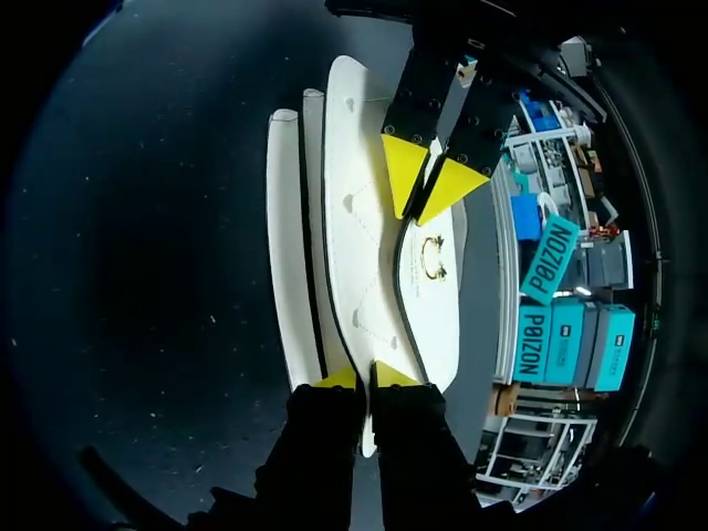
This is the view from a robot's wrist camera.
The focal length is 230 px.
Distance from camera: which is greater, the surface at (563, 267) or the surface at (246, 271)? -> the surface at (563, 267)
Distance from camera: which is greater, the surface at (385, 228) or the surface at (337, 242)? -> the surface at (385, 228)
Straight-line distance, the surface at (199, 178) to the surface at (246, 271) in mm? -> approx. 53 mm
How far is the surface at (207, 305) from me, looking through this camera in mm? -> approx. 89 mm
depth of the surface at (342, 291)
Answer in mm. -> approx. 94 mm
Tell me the distance from the camera to the surface at (199, 178). Answer in mm. -> approx. 84 mm
